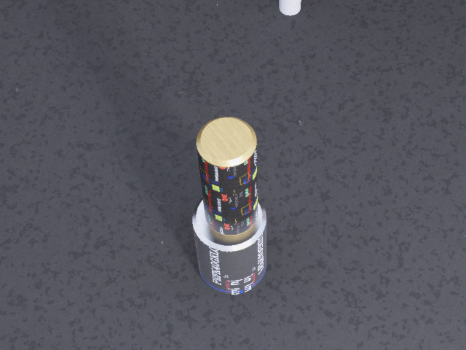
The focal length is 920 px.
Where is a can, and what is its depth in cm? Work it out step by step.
Pixel: (228, 174)
Opposite edges: (200, 176), (256, 175)
Span in pixels = √((256 - 200)² + (176 - 175)²) = 56 px
True span ≈ 5.1 cm
Depth = focal length · true span / span in pixels = 920 · 5.1 / 56 = 83.8 cm
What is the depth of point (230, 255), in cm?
91.0
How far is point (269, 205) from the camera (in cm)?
105.1
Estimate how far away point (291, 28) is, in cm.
118.7
